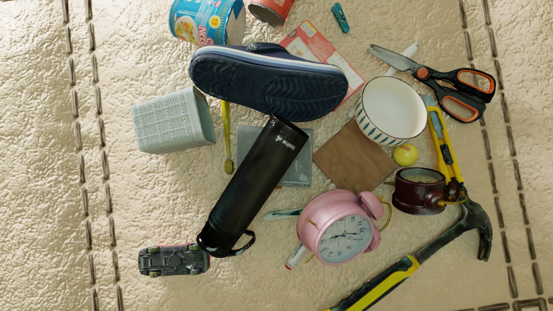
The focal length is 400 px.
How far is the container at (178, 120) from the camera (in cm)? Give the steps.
Edges: (134, 130), (209, 113)
Real span parallel to the image plane: about 12.9 cm
Apparent span = sqrt((209 - 134)^2 + (130 - 113)^2) = 77 px
Depth = focal length * real span / apparent span = 400 * 12.9 / 77 = 67.0 cm
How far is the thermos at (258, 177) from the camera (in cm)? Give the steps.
Edges: (290, 122), (215, 257)
Real span parallel to the image plane: about 25.0 cm
Apparent span = sqrt((290 - 215)^2 + (257 - 122)^2) = 154 px
Depth = focal length * real span / apparent span = 400 * 25.0 / 154 = 64.9 cm
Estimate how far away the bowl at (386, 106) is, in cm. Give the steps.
Edges: (354, 113), (427, 113)
Real span parallel to the image plane: about 12.1 cm
Apparent span = 427 - 354 = 73 px
Depth = focal length * real span / apparent span = 400 * 12.1 / 73 = 66.3 cm
